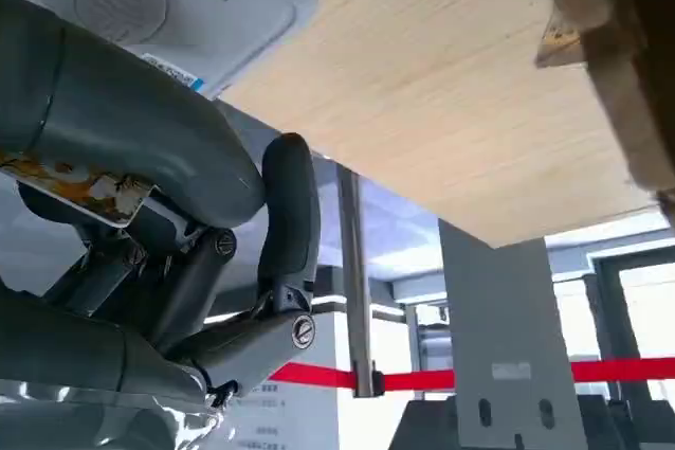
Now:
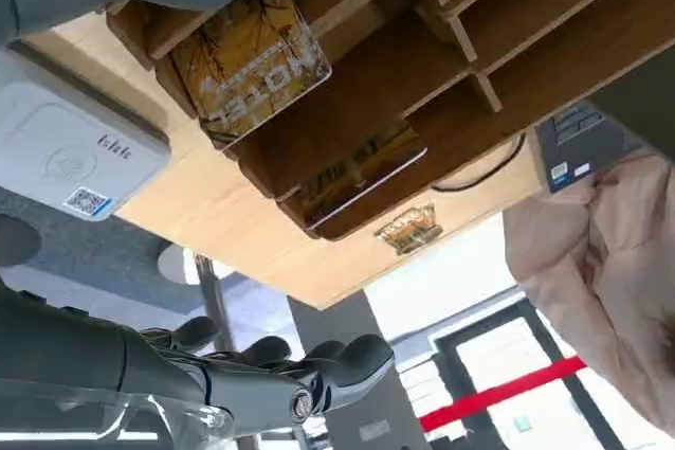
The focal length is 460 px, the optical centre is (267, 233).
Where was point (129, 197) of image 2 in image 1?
[237, 78]
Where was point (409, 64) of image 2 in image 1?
out of view
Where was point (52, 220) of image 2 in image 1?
hidden
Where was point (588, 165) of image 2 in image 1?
out of view
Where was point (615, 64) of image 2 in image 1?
out of view
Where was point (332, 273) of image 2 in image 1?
[533, 209]
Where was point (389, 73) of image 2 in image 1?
out of view
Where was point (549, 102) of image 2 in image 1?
out of view
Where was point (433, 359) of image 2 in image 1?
[584, 278]
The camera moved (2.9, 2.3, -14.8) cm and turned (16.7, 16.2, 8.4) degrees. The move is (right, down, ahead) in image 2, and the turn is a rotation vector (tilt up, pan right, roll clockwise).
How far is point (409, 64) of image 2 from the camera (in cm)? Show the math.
Same point in image 1: out of view, so can't triangulate
Depth by eye ≈ 20.1 cm
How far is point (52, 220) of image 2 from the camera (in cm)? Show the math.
Same point in image 1: hidden, so can't triangulate
Depth by eye ≈ 139.3 cm
